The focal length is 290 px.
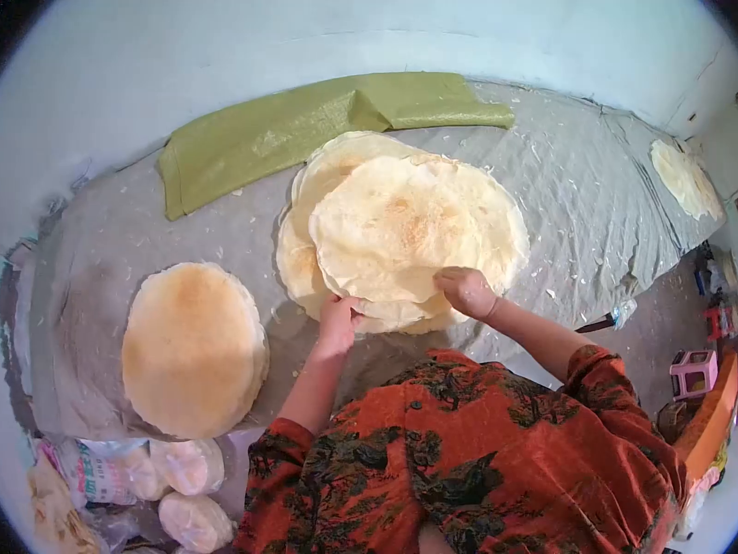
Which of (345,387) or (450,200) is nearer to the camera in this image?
(345,387)

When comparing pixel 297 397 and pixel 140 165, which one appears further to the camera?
pixel 140 165

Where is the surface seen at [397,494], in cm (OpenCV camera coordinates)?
(2.1, 16.9, 17.3)

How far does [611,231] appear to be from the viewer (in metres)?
0.68

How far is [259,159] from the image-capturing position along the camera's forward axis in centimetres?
66.1

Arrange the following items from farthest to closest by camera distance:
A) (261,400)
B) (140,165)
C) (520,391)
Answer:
(140,165)
(261,400)
(520,391)

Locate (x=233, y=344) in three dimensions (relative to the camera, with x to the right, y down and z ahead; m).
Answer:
(-0.251, 0.121, 0.470)

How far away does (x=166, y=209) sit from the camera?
24.33 inches

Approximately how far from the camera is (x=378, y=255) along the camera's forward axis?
588mm

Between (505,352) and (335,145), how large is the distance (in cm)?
66.0

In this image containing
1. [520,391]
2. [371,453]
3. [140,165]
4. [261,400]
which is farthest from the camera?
[140,165]

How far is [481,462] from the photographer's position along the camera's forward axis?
17.6cm

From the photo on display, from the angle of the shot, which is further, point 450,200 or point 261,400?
point 450,200

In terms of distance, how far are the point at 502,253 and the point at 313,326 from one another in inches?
17.75

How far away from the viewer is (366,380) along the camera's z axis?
0.54 meters

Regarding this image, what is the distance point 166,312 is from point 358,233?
1.459 ft

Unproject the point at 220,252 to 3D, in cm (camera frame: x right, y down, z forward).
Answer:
(-34.9, -6.1, 60.3)

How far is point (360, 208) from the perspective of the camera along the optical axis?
60.3 centimetres

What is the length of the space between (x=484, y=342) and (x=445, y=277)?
18.6 centimetres

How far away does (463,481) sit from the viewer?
168 mm

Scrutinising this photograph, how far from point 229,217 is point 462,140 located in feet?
2.25

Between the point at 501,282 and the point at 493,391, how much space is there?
35.6 centimetres

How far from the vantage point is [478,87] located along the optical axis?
827mm
